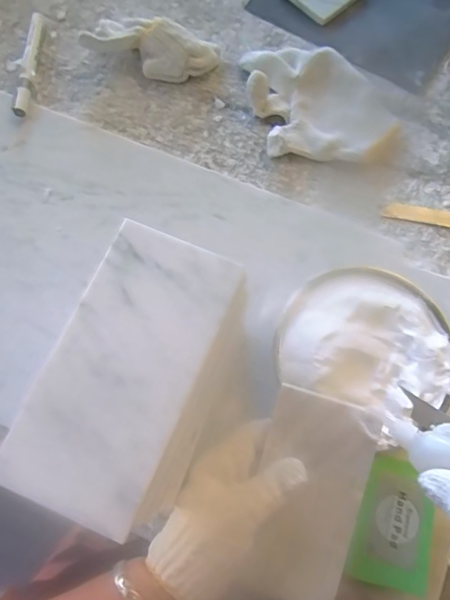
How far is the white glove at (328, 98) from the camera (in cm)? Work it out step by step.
Edge pixels: (253, 113), (391, 113)
True span ~ 14.3 cm
Span in pixels = 391 - 253 = 138 px
Focal length ~ 460 px
Depth = focal length * true span / span in pixels = 460 * 14.3 / 138 = 47.7 cm
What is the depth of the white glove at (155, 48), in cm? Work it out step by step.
Edge pixels: (101, 20), (207, 72)
True span ~ 12.6 cm
Span in pixels = sqrt((207 - 101)**2 + (72 - 20)**2) = 118 px
Depth = focal length * true span / span in pixels = 460 * 12.6 / 118 = 49.1 cm
